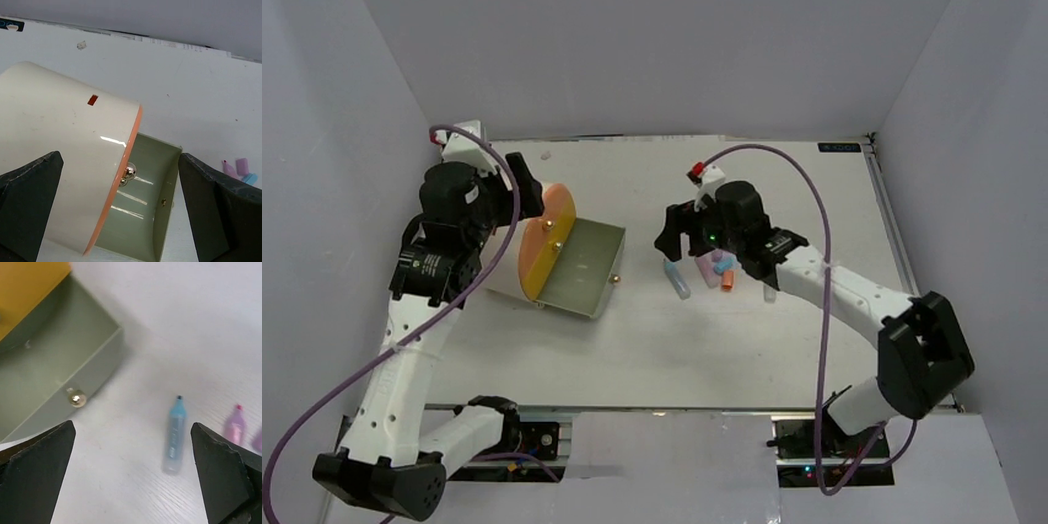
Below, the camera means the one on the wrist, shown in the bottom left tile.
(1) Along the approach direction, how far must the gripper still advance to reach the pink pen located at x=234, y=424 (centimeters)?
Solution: about 7.4 cm
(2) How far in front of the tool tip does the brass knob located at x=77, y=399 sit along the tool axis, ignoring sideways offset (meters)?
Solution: about 0.108 m
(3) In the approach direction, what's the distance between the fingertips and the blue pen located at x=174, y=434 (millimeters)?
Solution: about 74 mm
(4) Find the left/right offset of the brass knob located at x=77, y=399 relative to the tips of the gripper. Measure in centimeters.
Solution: 7.9 cm left
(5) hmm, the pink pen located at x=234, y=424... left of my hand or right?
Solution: right
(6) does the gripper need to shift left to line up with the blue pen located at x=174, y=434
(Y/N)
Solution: N
